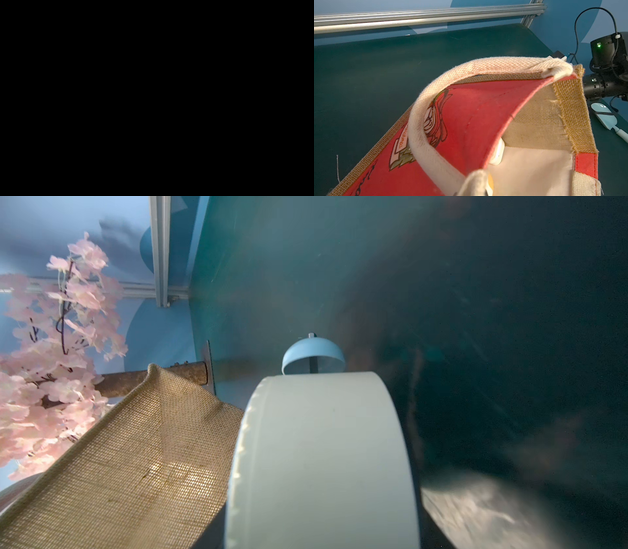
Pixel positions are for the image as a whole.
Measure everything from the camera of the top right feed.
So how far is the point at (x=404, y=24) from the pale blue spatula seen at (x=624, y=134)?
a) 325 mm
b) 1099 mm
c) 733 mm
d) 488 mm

c)

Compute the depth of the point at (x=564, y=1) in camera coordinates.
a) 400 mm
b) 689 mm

b)

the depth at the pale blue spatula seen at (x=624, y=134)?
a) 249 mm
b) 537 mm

b)

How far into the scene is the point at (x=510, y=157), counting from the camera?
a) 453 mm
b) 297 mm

b)

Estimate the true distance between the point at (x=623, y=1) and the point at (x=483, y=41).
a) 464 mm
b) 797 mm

a)

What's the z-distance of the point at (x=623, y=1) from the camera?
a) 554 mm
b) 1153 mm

a)

